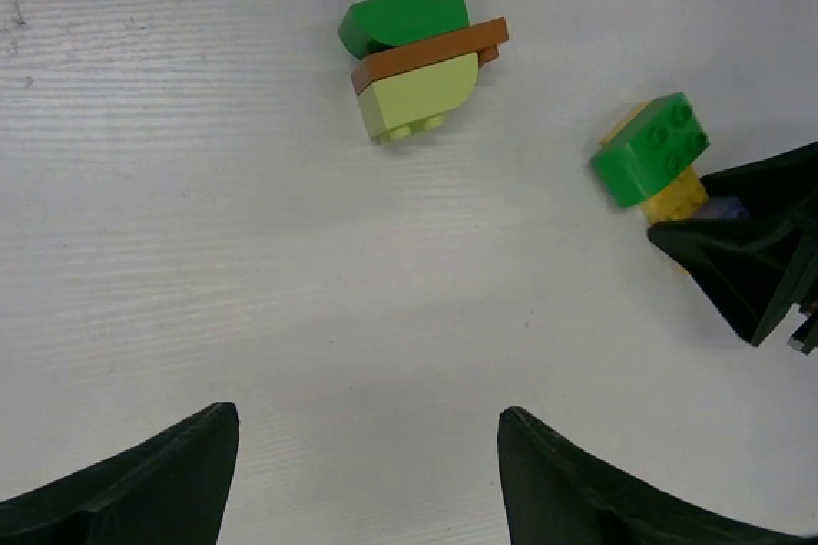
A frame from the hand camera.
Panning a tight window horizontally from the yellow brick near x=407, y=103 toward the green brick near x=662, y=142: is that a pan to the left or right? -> Right.
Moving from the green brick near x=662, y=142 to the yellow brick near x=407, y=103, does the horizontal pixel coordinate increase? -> No.
